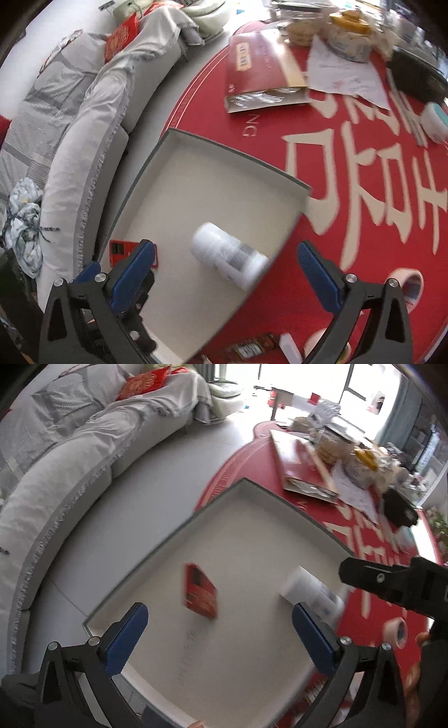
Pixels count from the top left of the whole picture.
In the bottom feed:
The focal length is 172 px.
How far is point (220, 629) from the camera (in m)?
0.17
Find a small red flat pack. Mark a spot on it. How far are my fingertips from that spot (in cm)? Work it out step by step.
Where the fingertips would meet: at (219, 600), depth ≈ 13.1 cm
Small red flat pack: at (200, 591), depth ≈ 13.6 cm
Forward = object depth - fingertip depth = 13.6 - 13.1 = 0.5 cm
Right of the fingertips ≈ -1.5 cm
Down from the fingertips ≈ -0.6 cm
Total distance = sqrt(forward^2 + right^2 + down^2) = sqrt(0.5^2 + (-1.5)^2 + (-0.6)^2) = 1.7 cm
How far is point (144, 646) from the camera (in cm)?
15.5
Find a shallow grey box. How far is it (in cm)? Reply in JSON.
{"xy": [244, 482], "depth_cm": 24.6}
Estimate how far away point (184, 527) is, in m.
0.20
